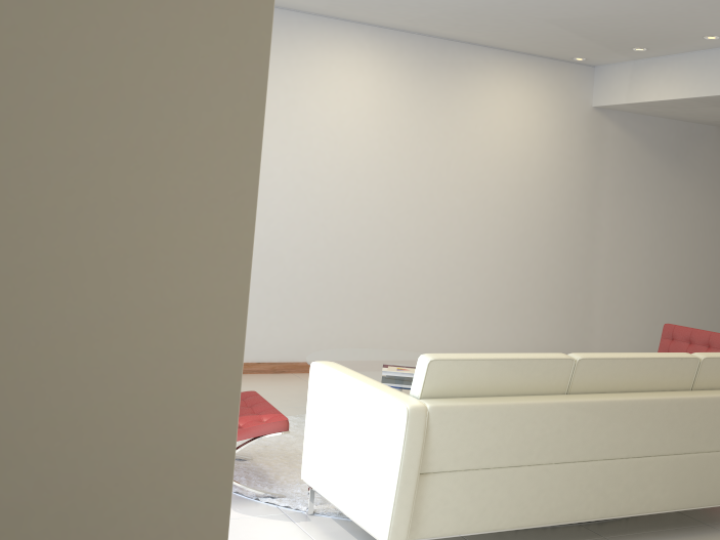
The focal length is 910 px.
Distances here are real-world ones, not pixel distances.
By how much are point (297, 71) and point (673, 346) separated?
3.86 metres

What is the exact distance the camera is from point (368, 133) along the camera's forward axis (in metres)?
8.26

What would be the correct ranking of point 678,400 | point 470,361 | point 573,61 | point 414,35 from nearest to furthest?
1. point 470,361
2. point 678,400
3. point 414,35
4. point 573,61

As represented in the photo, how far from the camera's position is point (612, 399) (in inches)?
165

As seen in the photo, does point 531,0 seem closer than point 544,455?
No

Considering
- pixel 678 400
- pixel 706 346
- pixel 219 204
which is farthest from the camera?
pixel 706 346

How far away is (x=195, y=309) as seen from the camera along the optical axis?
167cm

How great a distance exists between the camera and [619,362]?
424 centimetres

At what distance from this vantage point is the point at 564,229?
370 inches

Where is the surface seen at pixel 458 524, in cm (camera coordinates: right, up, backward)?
(42, -107, -398)

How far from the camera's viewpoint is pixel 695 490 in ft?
15.1

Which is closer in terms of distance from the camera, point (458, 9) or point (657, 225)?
point (458, 9)

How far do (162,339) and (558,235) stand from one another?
8086mm

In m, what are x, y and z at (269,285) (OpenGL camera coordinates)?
(-0.78, -0.13, -7.98)

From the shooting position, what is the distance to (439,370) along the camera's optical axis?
3.82 metres

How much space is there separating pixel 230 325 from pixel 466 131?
729 cm

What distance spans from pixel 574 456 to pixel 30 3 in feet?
10.9

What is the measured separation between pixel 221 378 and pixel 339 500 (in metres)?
2.63

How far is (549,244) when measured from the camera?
30.6 ft

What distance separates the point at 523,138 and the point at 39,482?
7961 mm

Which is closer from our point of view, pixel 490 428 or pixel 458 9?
pixel 490 428

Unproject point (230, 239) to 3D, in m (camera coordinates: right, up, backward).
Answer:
(-0.24, 0.06, -1.69)

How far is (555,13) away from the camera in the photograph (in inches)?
281
